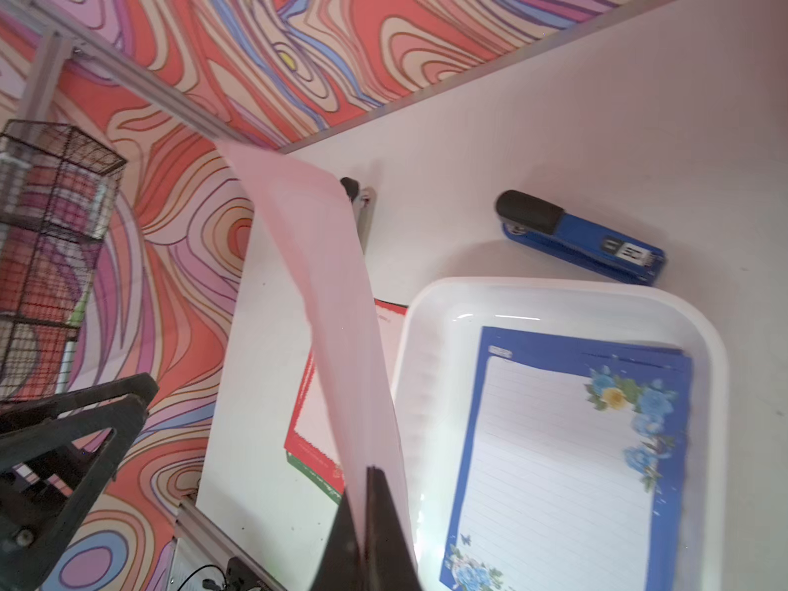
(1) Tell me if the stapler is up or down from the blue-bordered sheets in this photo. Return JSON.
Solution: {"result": "up"}
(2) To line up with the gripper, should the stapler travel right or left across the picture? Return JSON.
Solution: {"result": "left"}
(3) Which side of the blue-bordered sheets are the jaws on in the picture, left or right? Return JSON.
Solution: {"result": "left"}
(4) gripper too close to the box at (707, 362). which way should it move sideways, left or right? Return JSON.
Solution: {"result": "left"}
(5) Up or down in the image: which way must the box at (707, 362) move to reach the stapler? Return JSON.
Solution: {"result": "up"}
